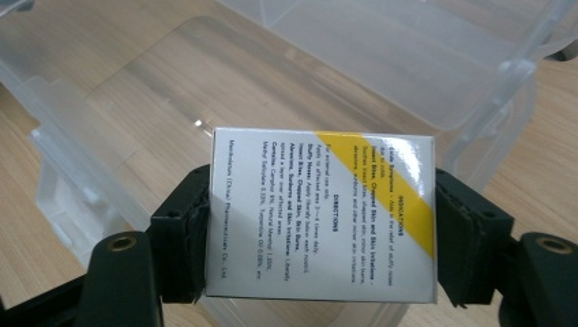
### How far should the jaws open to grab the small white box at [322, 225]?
Roughly 2.4 in.

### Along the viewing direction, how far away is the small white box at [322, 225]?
3.1 in from the camera.

